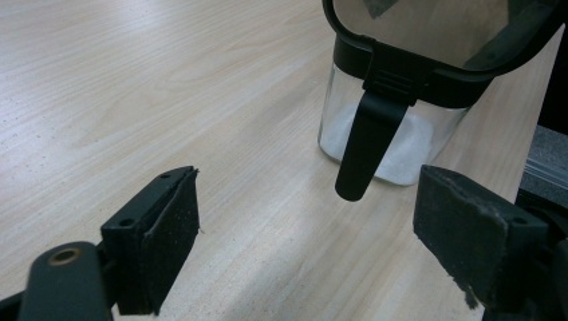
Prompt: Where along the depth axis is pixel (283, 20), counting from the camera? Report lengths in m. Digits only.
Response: 0.33

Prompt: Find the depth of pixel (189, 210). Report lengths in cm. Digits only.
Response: 9

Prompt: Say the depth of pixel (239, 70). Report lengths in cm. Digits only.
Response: 26

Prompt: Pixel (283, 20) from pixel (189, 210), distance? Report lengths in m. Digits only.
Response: 0.30

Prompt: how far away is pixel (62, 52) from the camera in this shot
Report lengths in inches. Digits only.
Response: 10

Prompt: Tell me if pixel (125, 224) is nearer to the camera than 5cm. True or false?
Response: False

